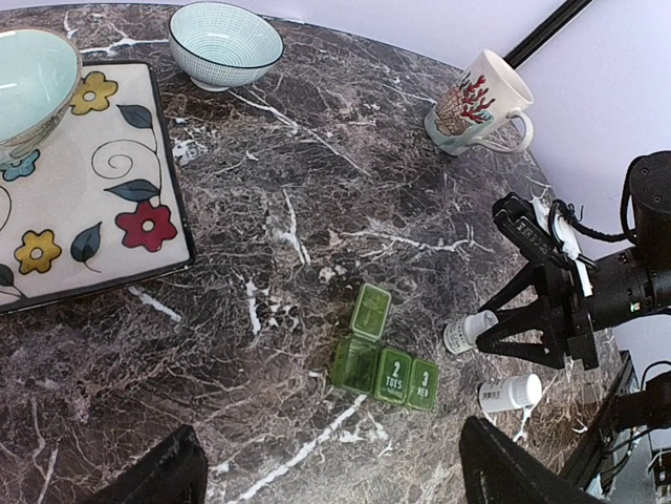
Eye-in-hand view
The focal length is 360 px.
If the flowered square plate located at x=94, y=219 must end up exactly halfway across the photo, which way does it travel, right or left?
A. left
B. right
B
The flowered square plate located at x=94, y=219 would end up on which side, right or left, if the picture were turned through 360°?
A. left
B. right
A
